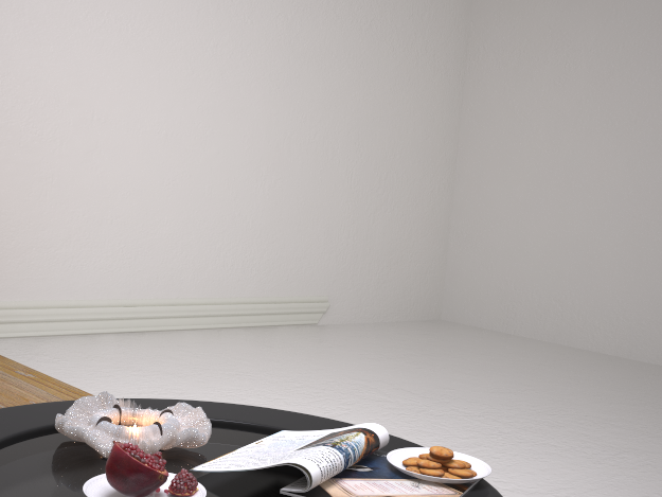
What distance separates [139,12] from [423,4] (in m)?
2.36

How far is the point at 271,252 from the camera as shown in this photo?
19.2ft

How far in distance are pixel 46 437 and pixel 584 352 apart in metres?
5.07

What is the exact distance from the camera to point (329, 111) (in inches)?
238

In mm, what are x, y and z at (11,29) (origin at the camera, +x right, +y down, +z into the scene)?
(-1553, -1064, 4492)

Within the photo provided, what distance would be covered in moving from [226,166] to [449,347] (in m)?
1.76

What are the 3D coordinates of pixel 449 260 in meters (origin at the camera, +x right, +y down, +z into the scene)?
(0.89, 0.09, 7.06)

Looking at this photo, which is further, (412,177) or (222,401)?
(412,177)

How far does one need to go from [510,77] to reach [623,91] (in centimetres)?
89

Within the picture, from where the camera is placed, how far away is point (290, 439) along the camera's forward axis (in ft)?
5.24

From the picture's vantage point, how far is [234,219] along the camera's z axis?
560cm

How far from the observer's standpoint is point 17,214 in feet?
15.2

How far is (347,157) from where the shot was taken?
6220 mm

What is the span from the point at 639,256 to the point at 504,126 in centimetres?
138

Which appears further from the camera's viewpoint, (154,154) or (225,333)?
(225,333)

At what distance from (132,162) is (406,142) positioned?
7.38 feet

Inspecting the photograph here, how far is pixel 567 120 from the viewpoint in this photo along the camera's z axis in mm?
6387

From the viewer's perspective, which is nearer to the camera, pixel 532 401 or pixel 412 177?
pixel 532 401

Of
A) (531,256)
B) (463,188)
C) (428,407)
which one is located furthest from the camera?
(463,188)

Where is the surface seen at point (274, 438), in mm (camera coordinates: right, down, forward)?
(-97, 326, 1621)

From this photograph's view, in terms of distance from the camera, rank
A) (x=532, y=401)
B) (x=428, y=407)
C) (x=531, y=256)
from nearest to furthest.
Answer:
(x=428, y=407), (x=532, y=401), (x=531, y=256)

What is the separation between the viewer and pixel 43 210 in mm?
4725

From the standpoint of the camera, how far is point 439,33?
22.1 feet
